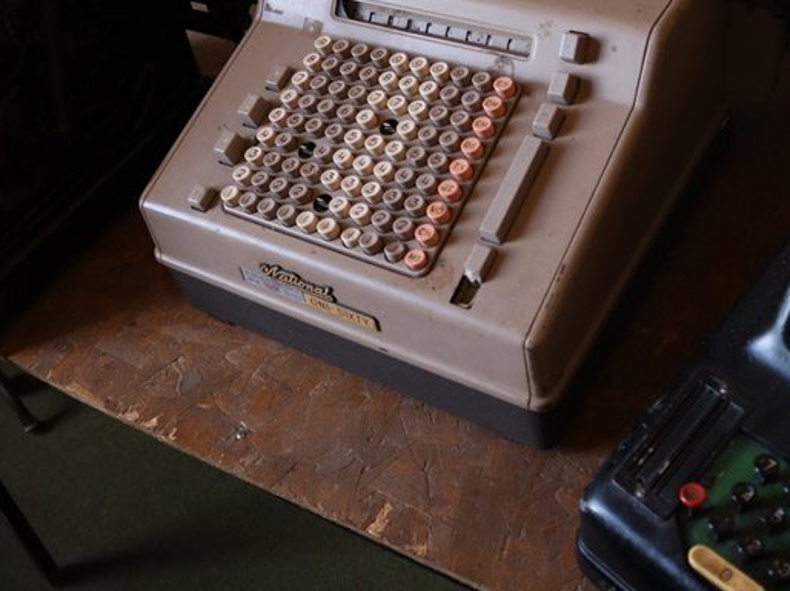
From where this photo was taken, how far away is the spot at pixel (486, 263)? Roughly is fine. Use a full sentence.
The spot at pixel (486, 263) is at a depth of 74 centimetres.

From where this photo was taken, how far away is the machine keyboard at (366, 151)? Roughly is fine. Use a full sentence.
The machine keyboard at (366, 151) is at a depth of 82 centimetres.

From where this photo was taken, how far away is the spot at pixel (424, 301)? Roughly is fine. Use a full sentence.
The spot at pixel (424, 301) is at a depth of 75 centimetres.

From where this photo was taken, how far away is the beige machine housing at (561, 131)? Roughly is fine. Use a full sentence.
The beige machine housing at (561, 131) is at a depth of 78 centimetres.

From where this photo was taken, how far away is the spot at pixel (517, 309)? Roughly is fine. Use a full sentence.
The spot at pixel (517, 309) is at a depth of 73 centimetres.

From where this photo was taken, how far away is the spot at pixel (9, 292)? Roughly is fine. Use a full sentence.
The spot at pixel (9, 292) is at a depth of 92 centimetres.

How much distance lies between the machine keyboard at (366, 151) and the spot at pixel (486, 263), point to point? Roughly is fine. Use a full sentence.
A string stretched from the machine keyboard at (366, 151) to the spot at pixel (486, 263) would measure 12 centimetres.

distance from the spot at pixel (424, 301) to the beige machine housing at (561, 131)? Roughly is fine. Use a full sentence.
A string stretched from the spot at pixel (424, 301) to the beige machine housing at (561, 131) would measure 13 centimetres.

